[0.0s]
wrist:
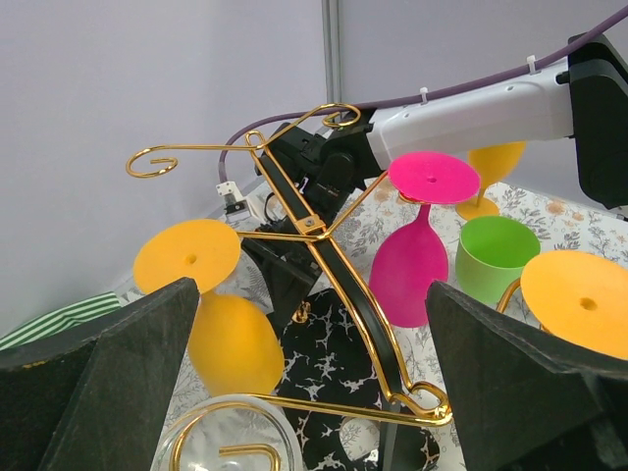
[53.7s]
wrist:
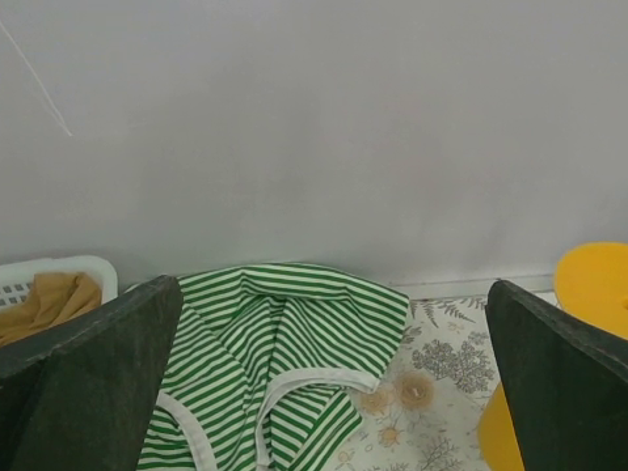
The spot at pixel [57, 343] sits 10 cm from the camera.
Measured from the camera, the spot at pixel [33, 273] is 49 cm away.
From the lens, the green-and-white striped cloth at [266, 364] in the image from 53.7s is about 51 cm away.
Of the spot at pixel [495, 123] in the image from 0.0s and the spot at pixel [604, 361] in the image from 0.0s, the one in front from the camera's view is the spot at pixel [604, 361] in the image from 0.0s.
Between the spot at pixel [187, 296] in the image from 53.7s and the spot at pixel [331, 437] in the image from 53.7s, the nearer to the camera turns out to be the spot at pixel [331, 437] in the image from 53.7s.
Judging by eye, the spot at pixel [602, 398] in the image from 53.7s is 8 cm from the camera.
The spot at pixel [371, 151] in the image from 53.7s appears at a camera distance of 46 cm.
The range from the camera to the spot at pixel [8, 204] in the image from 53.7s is 48 cm.
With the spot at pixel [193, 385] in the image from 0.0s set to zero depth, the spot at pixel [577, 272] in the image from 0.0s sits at -27 cm.
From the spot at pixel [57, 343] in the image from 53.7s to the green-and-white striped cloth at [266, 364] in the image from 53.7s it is 43 cm.
